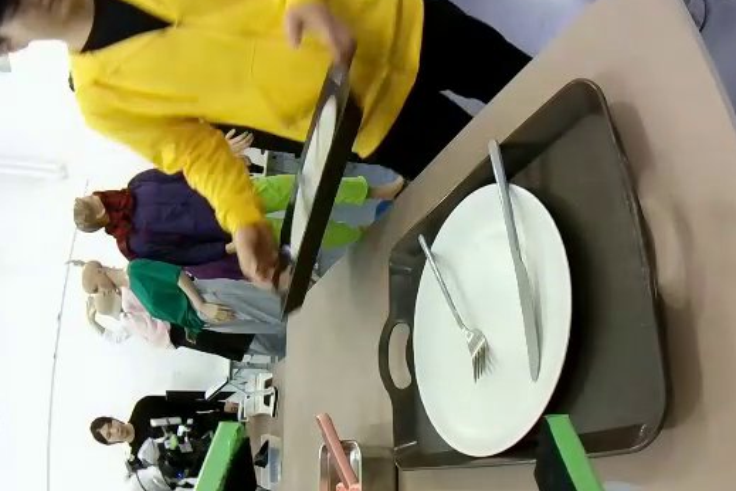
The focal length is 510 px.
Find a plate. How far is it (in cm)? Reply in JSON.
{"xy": [482, 416], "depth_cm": 46.8}
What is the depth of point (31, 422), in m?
3.351
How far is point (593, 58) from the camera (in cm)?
40.3
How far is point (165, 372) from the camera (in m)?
3.999
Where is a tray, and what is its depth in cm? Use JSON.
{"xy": [565, 153], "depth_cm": 42.6}
